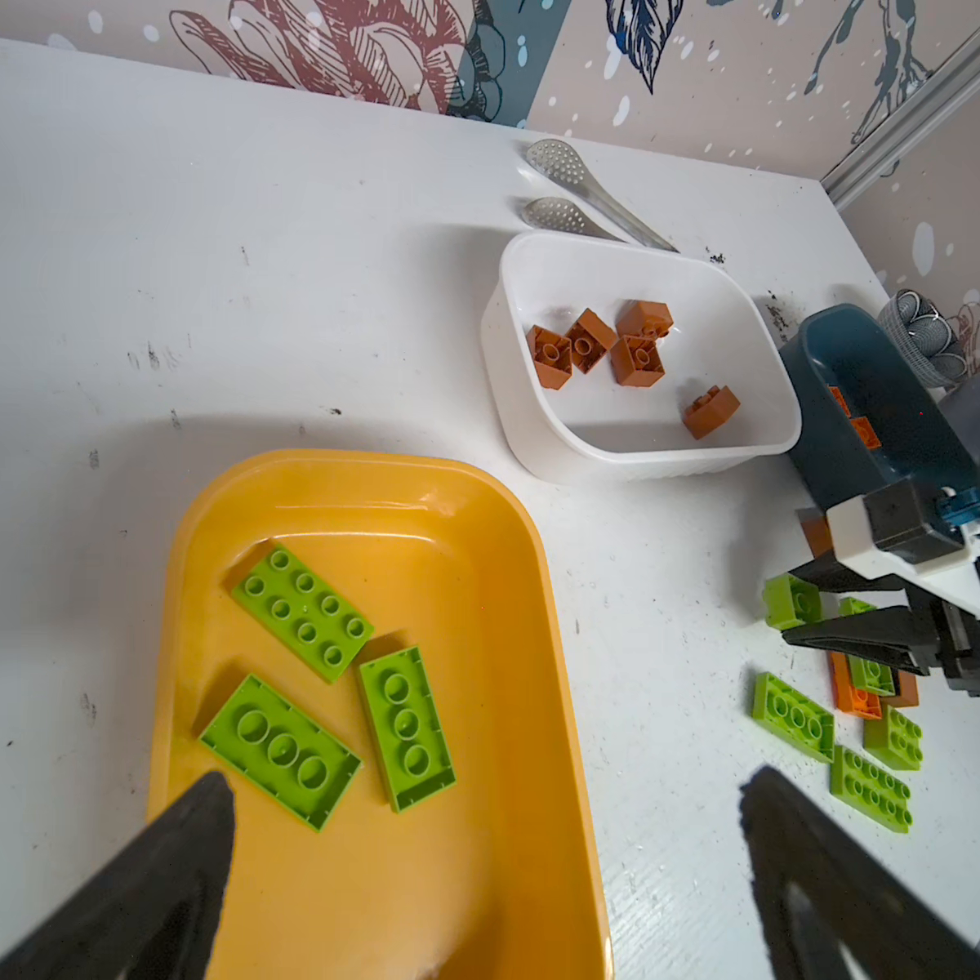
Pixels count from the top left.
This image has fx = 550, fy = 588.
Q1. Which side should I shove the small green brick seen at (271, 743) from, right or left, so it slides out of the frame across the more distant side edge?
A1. left

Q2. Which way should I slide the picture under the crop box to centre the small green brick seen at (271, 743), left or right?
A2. right

